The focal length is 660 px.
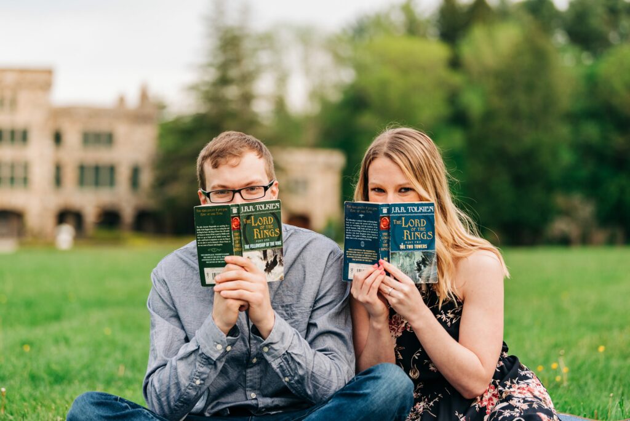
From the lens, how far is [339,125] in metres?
44.9

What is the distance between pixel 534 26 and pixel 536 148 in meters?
7.27

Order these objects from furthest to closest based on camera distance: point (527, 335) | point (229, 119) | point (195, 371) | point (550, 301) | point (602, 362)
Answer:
point (229, 119) → point (550, 301) → point (527, 335) → point (602, 362) → point (195, 371)

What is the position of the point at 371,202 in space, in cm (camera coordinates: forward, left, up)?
(302, -26, 4)

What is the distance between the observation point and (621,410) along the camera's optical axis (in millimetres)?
4012

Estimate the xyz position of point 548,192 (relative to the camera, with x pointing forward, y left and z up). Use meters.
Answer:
(38.31, -13.54, 1.05)

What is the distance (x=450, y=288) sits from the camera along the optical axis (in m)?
3.16

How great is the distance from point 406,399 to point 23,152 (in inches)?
1549

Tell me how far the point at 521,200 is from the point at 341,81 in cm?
1488

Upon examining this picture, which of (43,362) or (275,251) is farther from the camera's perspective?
(43,362)

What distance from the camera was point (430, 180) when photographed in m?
3.23

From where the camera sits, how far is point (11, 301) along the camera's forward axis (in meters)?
9.35

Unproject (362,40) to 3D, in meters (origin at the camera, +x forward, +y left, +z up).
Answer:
(48.94, -3.53, 12.56)

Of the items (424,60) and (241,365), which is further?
(424,60)

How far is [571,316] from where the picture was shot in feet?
26.9

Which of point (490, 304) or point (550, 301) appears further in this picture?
point (550, 301)

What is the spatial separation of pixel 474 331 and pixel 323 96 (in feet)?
139

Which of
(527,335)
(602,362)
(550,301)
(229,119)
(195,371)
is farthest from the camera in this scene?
(229,119)

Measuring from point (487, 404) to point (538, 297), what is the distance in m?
7.32

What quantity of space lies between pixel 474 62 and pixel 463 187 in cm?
895

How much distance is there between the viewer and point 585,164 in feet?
129

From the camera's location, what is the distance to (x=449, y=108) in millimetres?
42781

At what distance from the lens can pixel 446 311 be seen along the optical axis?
3227 millimetres
